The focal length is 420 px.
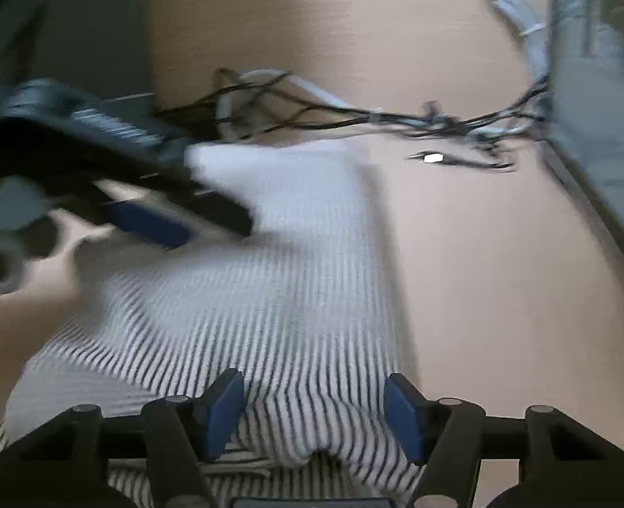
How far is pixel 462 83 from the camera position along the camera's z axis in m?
0.44

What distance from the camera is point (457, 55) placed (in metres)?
0.42

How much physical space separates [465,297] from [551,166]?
0.742ft

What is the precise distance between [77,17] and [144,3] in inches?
2.95

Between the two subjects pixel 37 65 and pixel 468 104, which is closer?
pixel 37 65

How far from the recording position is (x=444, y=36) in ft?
1.36

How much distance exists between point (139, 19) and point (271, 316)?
28.0 centimetres

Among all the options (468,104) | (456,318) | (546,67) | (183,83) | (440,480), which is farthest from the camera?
(183,83)

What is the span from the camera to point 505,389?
0.18 meters

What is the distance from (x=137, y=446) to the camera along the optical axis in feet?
0.25

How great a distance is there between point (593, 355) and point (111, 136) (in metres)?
0.25

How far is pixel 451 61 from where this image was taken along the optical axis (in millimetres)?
428

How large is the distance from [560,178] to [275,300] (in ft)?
1.01

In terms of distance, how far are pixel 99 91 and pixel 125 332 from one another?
27.2 cm

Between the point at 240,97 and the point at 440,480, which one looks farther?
the point at 240,97

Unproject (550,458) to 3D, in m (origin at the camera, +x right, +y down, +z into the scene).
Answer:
(0.044, 0.036, 0.062)

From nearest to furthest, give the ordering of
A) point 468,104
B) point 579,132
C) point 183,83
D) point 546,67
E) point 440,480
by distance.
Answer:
point 440,480
point 579,132
point 546,67
point 468,104
point 183,83

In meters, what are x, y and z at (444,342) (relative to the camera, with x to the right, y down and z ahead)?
(0.067, 0.044, 0.203)

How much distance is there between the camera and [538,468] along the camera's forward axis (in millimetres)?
60

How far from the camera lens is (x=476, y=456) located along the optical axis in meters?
0.07

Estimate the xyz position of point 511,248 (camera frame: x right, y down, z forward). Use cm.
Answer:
(13.9, -0.6, 27.4)

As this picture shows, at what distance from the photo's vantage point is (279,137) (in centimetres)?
47.9
